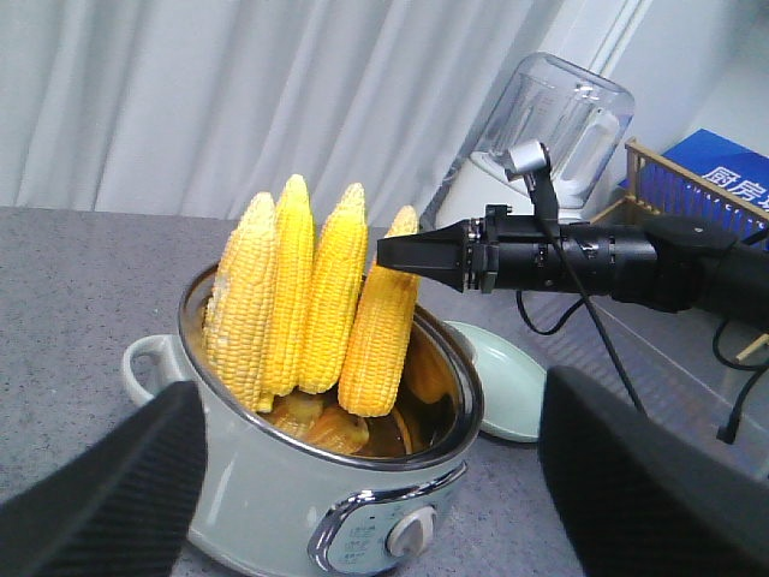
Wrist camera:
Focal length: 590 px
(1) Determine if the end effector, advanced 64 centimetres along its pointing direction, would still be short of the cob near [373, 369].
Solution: No.
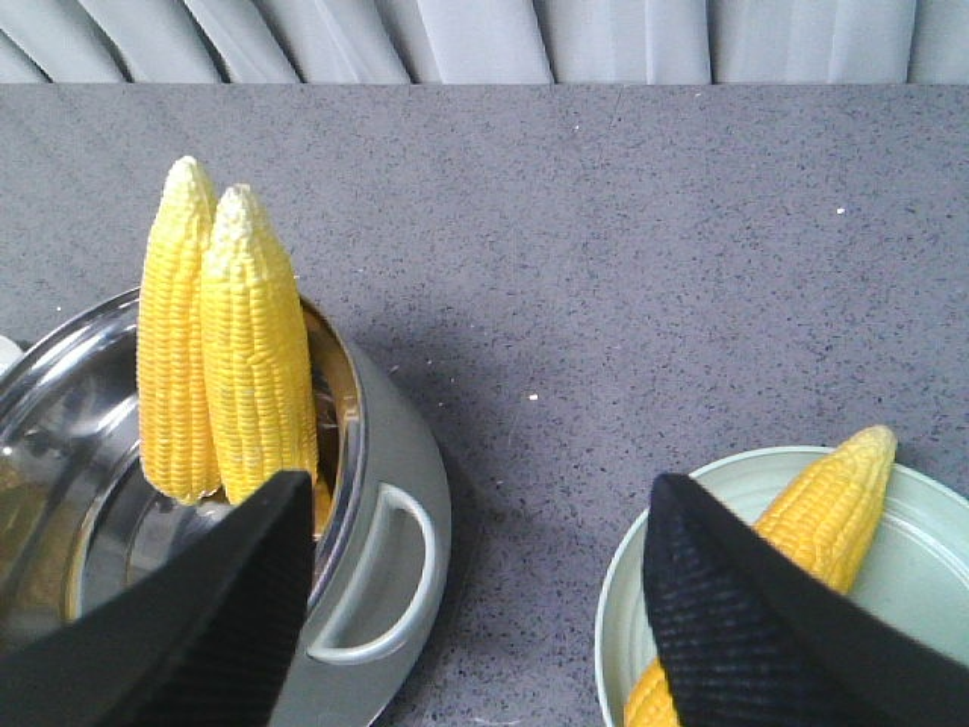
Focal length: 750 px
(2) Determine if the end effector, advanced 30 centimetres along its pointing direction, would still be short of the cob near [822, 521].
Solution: No.
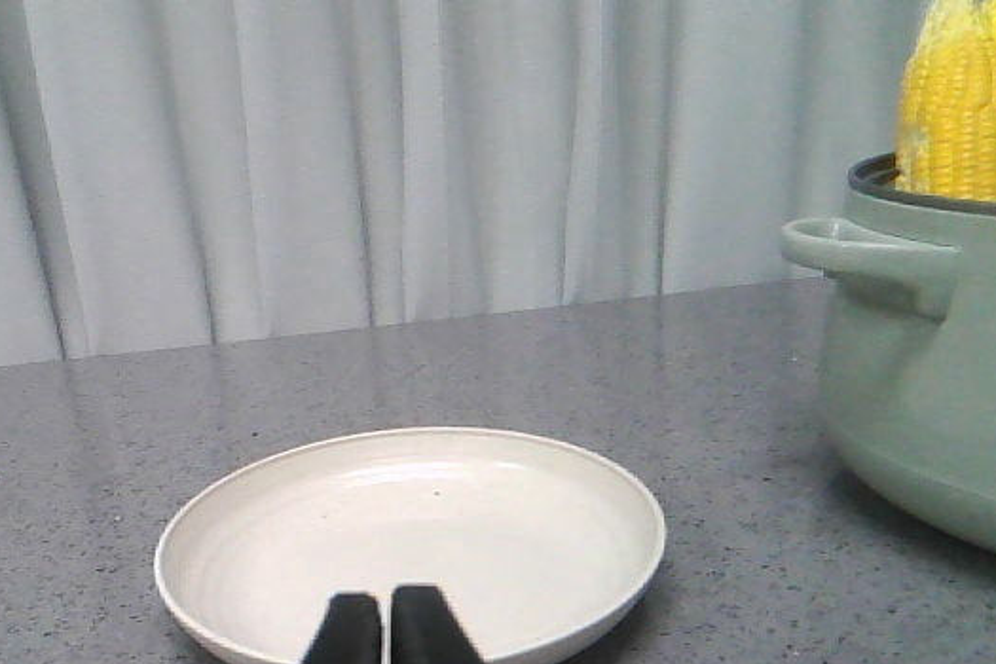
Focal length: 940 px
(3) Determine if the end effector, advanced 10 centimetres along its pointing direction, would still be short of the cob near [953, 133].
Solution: Yes.
